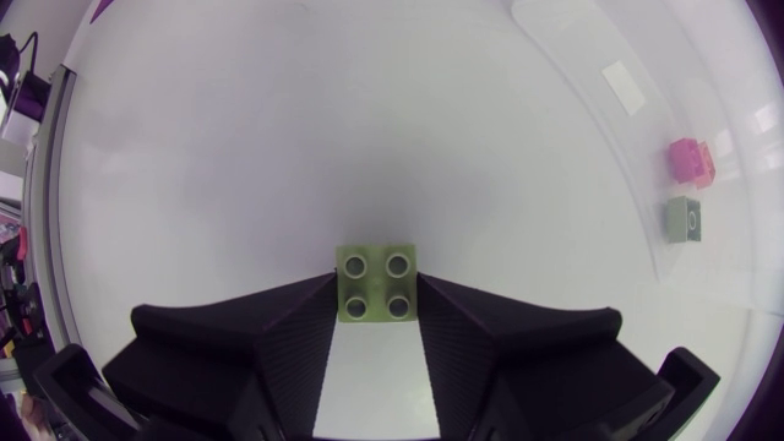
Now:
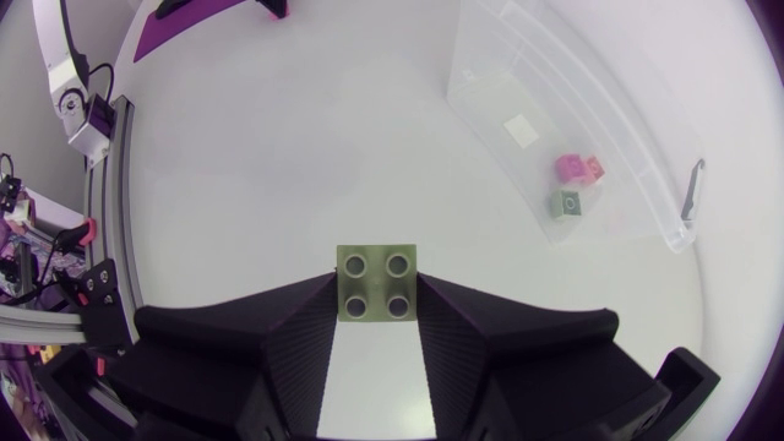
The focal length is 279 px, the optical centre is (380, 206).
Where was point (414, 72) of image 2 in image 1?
out of view
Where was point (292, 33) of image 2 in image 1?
out of view
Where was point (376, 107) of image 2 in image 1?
[388, 18]
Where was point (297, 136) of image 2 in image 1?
[240, 76]
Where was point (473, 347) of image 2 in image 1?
on the gripper
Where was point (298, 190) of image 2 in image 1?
[232, 177]
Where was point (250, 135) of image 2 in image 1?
[176, 84]
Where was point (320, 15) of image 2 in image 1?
out of view
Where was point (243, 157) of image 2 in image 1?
[161, 121]
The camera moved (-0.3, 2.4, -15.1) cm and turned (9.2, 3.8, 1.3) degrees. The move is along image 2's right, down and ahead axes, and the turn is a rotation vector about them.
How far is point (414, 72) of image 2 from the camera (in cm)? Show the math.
In image 1: out of view, so can't triangulate
Estimated depth: about 33.4 cm
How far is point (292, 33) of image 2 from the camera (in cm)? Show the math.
In image 1: out of view, so can't triangulate
Estimated depth: about 35.4 cm
